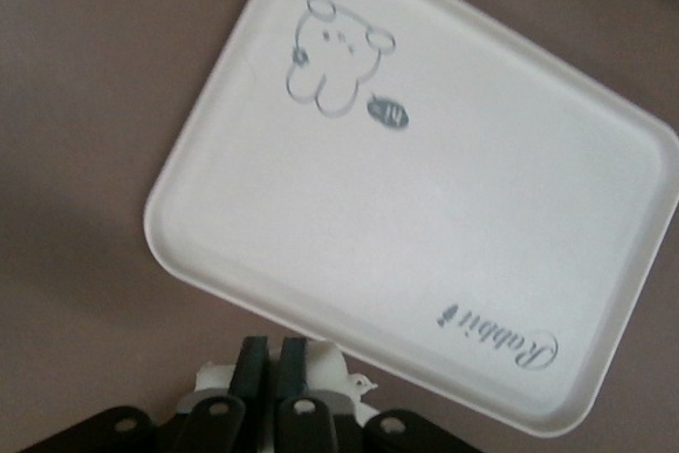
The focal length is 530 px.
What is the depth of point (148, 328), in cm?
29.8
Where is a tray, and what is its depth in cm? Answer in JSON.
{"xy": [392, 179], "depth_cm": 32.2}
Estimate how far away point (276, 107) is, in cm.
30.7
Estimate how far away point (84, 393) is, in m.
0.29
